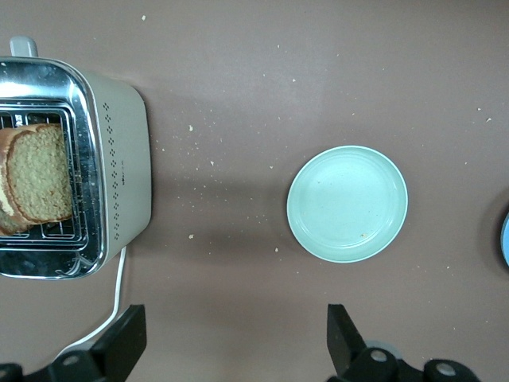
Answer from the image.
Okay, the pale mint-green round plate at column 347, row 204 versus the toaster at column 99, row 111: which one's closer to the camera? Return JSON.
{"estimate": "toaster"}

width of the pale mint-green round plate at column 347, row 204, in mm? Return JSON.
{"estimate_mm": 199}

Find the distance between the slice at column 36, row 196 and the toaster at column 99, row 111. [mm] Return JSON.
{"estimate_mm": 111}

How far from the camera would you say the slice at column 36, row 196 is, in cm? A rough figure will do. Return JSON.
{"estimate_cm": 32}

